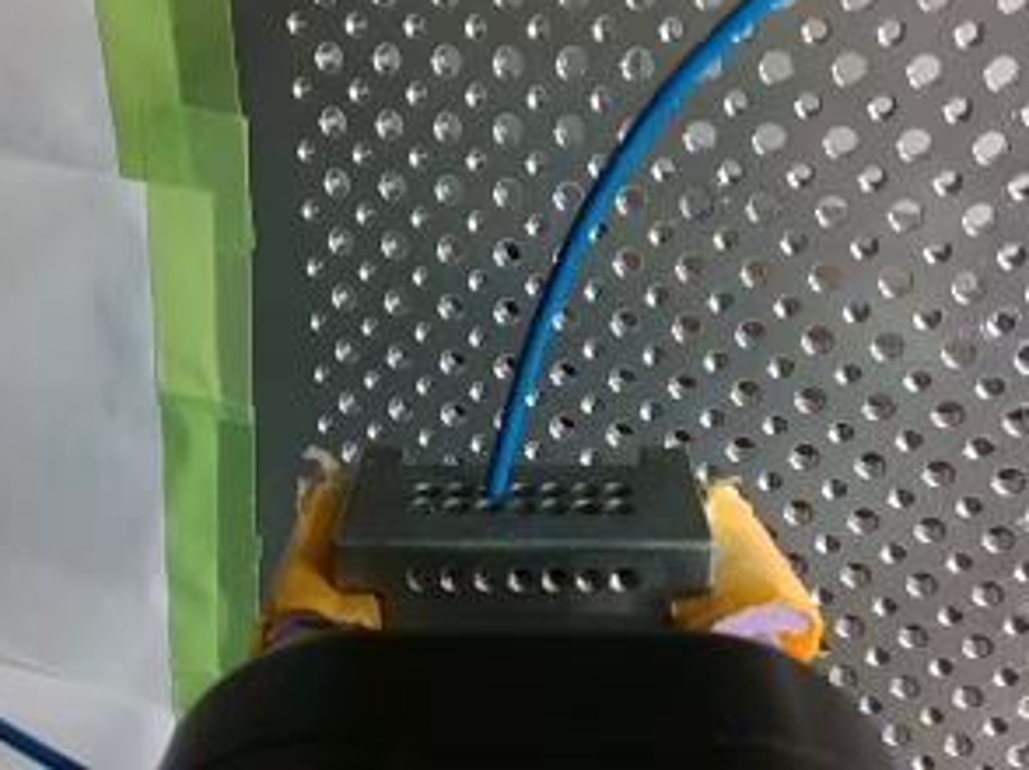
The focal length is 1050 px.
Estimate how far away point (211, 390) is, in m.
0.399
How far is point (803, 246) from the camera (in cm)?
31.9
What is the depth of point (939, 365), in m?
0.320
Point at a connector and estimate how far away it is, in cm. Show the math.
Position in the image: (526, 533)
Opposite edges: (337, 539), (708, 539)
Apparent size = 708 − 337 = 371 px
True size ≈ 4.4 cm
Distance from the camera = focal length × true size / apparent size = 1050 × 4.4 / 371 = 12.5 cm
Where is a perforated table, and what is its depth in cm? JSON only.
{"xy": [985, 369], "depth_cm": 31.6}
